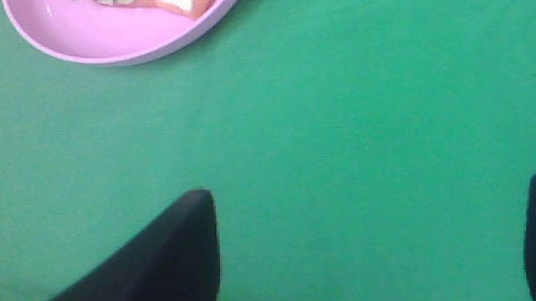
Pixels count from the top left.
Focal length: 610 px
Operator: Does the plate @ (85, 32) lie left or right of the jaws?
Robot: left
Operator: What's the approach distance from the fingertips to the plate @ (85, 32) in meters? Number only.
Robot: 0.339
